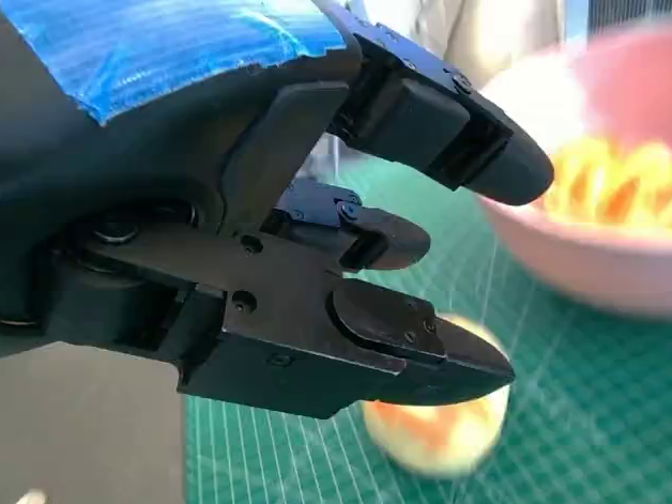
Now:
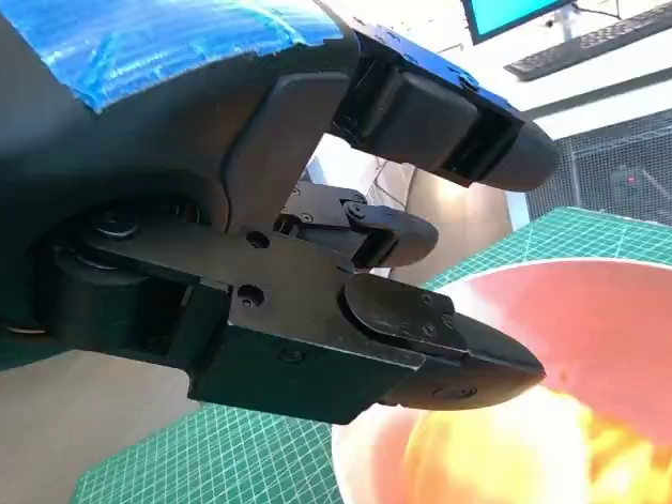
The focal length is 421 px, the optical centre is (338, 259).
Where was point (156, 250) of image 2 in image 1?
on the gripper
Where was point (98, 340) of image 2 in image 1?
on the gripper
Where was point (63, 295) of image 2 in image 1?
on the gripper
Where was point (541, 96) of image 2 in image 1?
out of view
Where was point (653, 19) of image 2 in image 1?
out of view
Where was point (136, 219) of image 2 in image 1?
on the gripper
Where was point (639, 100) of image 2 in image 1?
out of view
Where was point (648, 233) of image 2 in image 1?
out of view
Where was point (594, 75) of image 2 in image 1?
out of view
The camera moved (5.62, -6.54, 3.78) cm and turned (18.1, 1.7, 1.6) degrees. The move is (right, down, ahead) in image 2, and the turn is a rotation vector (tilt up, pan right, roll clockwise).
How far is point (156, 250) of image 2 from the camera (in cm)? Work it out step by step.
Match in image 1: it moves with the camera, so can't triangulate
Depth ~ 6.0 cm
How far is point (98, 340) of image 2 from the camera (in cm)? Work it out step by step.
Match in image 1: it moves with the camera, so can't triangulate
Depth ~ 6.3 cm
